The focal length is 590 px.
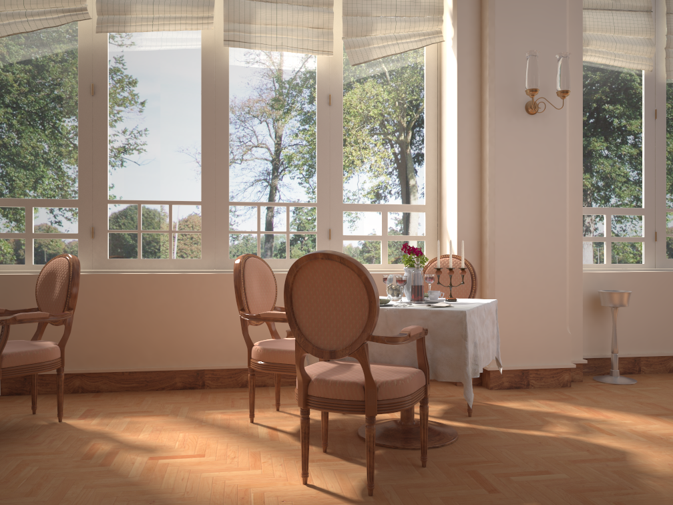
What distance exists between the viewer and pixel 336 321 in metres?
2.23

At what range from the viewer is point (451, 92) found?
4.30 m

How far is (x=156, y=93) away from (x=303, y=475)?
298cm

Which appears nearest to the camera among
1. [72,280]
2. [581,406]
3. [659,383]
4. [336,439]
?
[336,439]

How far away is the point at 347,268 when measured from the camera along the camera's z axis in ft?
7.12

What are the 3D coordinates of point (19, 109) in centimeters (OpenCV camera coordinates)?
(-217, -98, 408)

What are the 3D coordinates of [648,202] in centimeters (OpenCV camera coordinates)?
(254, -41, 481)

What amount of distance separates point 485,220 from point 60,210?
2.95 metres

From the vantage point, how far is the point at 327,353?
7.29 ft

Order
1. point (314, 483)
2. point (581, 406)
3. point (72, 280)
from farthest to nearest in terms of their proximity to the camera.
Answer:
point (581, 406) → point (72, 280) → point (314, 483)

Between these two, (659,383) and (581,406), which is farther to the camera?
(659,383)

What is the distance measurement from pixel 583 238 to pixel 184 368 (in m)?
3.21

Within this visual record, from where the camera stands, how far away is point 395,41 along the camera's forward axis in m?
4.29

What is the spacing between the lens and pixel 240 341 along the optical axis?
4130 mm

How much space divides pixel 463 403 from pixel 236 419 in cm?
140

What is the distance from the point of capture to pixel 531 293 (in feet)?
13.5

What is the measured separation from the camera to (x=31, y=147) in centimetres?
408

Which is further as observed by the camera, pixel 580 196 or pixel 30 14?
pixel 580 196

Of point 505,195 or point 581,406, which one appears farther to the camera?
point 505,195

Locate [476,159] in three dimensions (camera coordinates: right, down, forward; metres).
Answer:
(0.99, -0.66, 4.21)

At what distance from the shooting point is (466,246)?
4.19 meters

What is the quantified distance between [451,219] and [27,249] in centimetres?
297

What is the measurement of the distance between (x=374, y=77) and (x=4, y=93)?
8.51 feet
